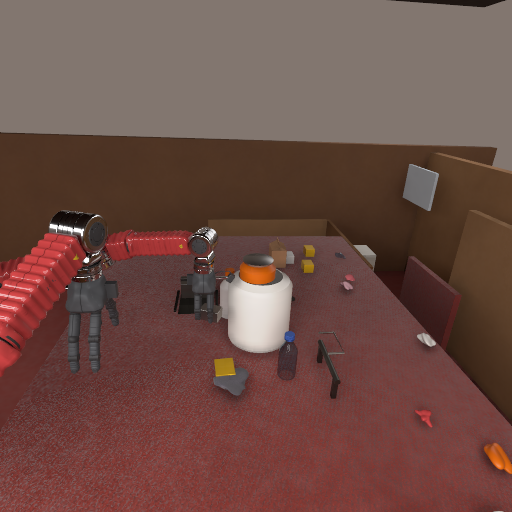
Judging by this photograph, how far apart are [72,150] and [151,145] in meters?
0.59

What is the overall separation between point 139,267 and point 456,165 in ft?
7.84

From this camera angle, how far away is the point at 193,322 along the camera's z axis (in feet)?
4.14

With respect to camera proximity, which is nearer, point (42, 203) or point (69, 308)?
point (69, 308)

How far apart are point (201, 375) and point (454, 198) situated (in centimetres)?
248.8

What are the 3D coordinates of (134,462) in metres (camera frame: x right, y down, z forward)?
(-0.258, 0.439, 0.776)

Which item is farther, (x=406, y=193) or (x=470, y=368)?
(x=406, y=193)

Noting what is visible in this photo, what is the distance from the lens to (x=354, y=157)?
9.808 feet

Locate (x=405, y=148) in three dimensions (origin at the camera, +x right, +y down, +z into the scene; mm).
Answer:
(1230, -884, 3003)

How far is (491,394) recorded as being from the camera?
1.99 m

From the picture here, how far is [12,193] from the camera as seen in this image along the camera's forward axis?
2829 mm

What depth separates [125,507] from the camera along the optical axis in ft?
2.27

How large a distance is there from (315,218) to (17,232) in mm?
2459

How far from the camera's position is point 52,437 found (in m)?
0.82

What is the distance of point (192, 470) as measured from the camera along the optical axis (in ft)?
2.51

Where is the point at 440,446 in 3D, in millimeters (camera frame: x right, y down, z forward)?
(425, 439, 842)

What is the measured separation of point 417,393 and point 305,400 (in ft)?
1.02

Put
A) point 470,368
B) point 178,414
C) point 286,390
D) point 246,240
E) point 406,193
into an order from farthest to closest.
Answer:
point 406,193 > point 470,368 > point 246,240 > point 286,390 > point 178,414

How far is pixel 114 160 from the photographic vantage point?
2.81 m

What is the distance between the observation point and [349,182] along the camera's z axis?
120.87 inches

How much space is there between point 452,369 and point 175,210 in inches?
94.66

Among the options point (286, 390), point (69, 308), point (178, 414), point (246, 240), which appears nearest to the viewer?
point (69, 308)
